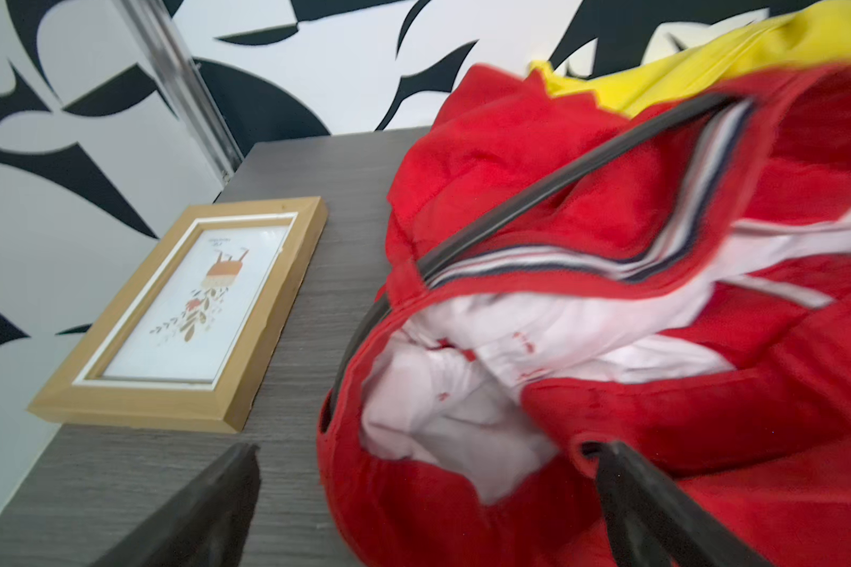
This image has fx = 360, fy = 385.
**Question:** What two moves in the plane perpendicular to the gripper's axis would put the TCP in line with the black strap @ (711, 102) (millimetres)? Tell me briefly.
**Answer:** Move 115mm to the right and 78mm up.

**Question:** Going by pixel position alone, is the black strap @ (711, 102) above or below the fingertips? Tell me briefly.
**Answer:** In the camera image, the black strap @ (711, 102) is above the fingertips.

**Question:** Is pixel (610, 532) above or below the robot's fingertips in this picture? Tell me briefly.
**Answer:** In the picture, pixel (610, 532) is below the robot's fingertips.

